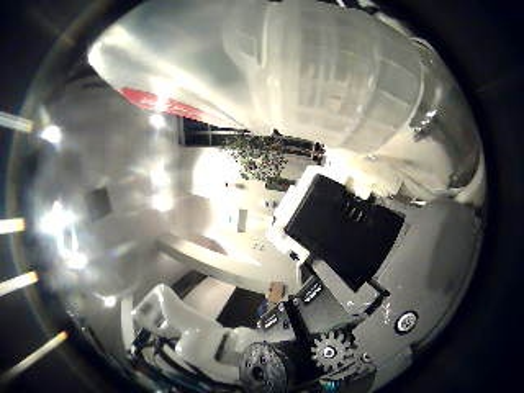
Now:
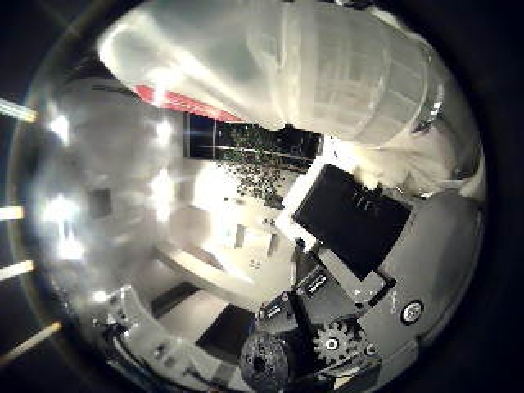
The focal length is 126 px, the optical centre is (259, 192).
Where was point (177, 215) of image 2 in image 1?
[177, 205]
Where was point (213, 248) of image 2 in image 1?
[216, 235]
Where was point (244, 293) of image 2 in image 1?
[252, 276]
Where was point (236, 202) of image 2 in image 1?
[237, 187]
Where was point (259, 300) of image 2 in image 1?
[267, 280]
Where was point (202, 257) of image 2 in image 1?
[206, 245]
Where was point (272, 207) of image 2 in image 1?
[274, 189]
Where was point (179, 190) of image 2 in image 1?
[177, 180]
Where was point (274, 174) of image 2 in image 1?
[276, 157]
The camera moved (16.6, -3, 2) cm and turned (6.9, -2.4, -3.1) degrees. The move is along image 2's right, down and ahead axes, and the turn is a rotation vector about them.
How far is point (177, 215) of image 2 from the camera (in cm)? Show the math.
Match in image 1: (177, 205)
Lens distortion: too large to triangulate
Depth by eye ≈ 372.0 cm
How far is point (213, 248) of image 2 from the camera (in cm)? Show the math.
Match in image 1: (216, 235)
Lens distortion: small
Without the rotation = (216, 235) rotated by (-6.9, 2.4, 3.1) degrees = (217, 250)
Shift in x = 217 − 213 = 4 px, too small to triangulate
Depth by eye ≈ 379.2 cm
